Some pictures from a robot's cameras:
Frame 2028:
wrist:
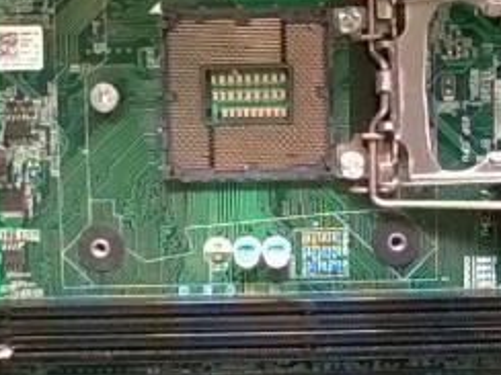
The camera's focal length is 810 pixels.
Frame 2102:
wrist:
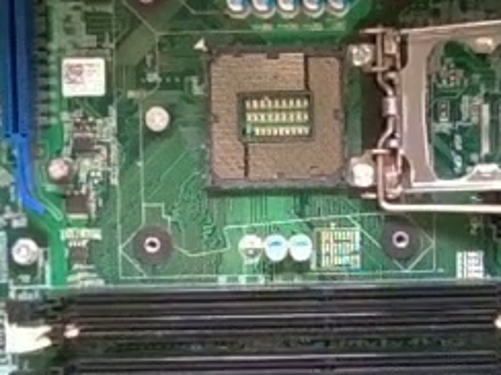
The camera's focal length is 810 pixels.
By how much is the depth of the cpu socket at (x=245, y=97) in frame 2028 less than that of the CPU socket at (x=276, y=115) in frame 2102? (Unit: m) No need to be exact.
0.04m.
